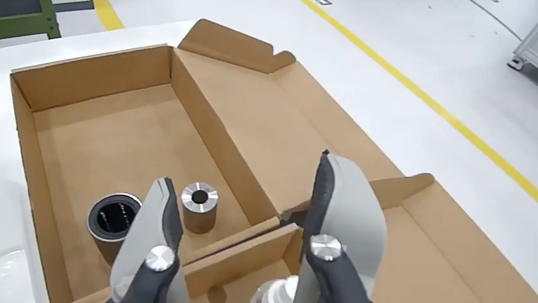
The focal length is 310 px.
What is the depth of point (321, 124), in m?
0.523
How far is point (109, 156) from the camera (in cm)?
40.6
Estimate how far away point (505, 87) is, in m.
2.054
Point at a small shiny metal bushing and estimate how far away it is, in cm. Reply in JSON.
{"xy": [198, 198], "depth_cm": 34.4}
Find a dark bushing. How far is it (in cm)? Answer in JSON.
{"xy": [112, 214], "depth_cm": 30.3}
